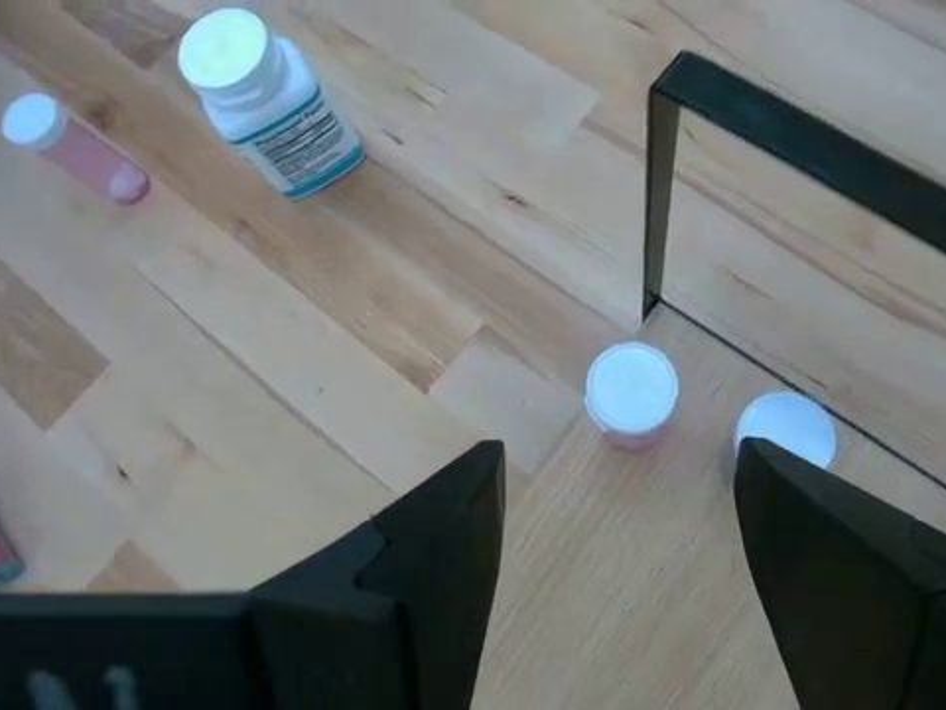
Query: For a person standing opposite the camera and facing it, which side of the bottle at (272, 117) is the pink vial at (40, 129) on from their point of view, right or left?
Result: right
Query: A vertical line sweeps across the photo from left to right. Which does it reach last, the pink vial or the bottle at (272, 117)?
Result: the bottle
